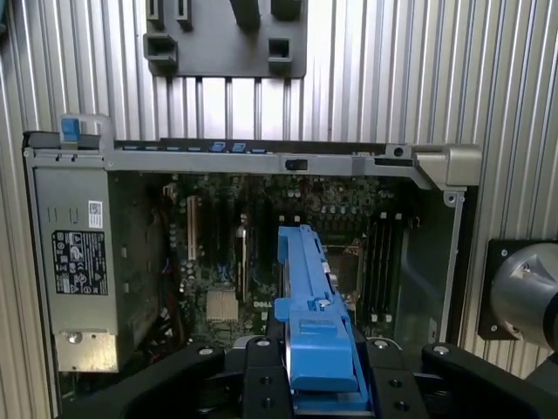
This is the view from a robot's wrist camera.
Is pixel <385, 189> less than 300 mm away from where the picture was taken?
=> no
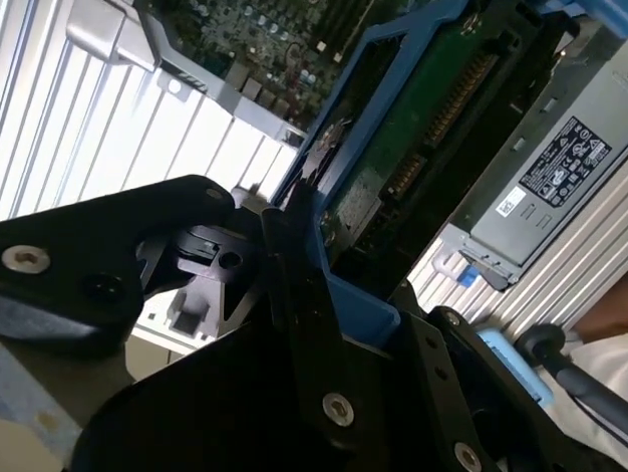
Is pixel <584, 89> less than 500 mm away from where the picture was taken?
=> yes
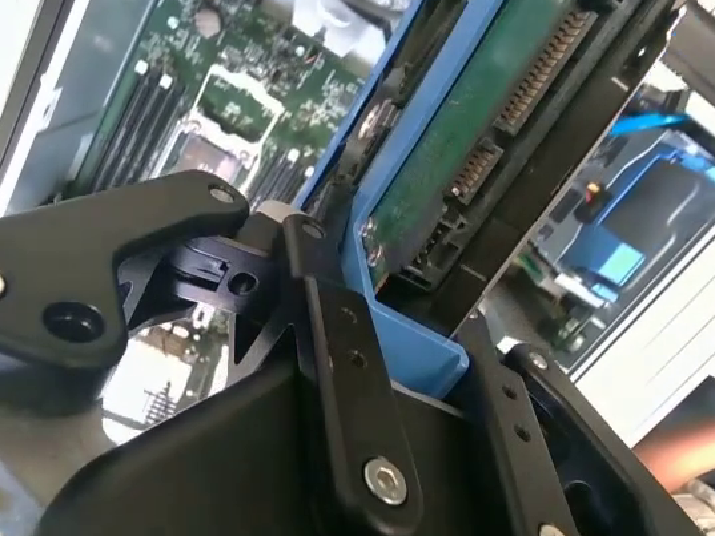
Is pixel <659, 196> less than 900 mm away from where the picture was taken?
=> yes
